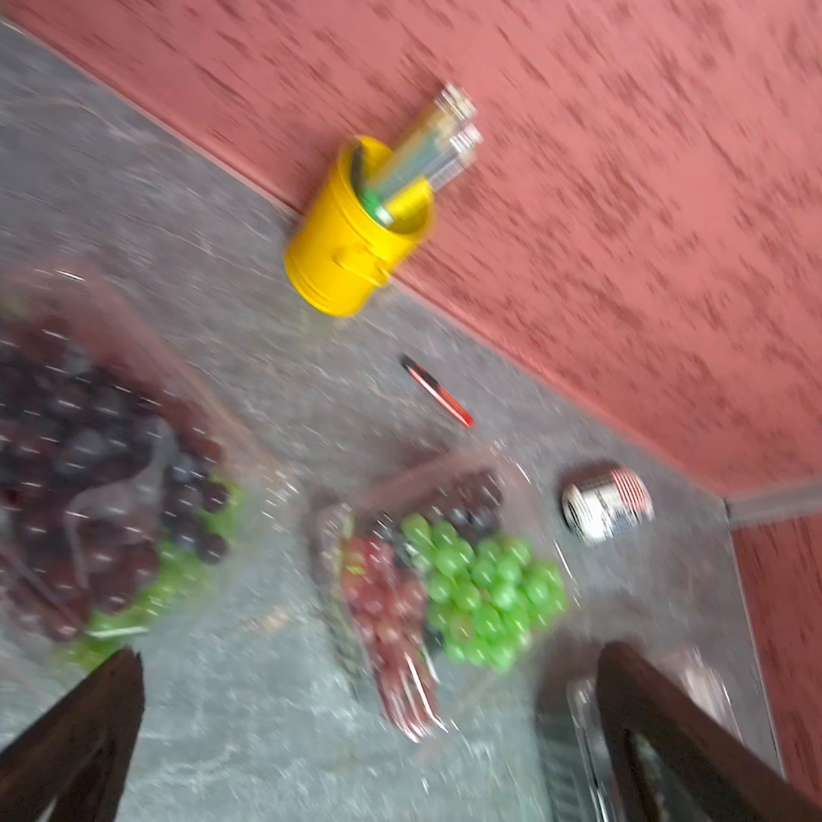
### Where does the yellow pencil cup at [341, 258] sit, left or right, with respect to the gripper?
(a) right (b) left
b

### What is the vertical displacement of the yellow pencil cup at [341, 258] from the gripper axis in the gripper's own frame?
16mm up

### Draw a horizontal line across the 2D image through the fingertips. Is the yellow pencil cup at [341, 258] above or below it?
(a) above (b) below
a

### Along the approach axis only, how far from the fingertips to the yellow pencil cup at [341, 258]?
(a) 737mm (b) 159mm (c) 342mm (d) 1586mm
c

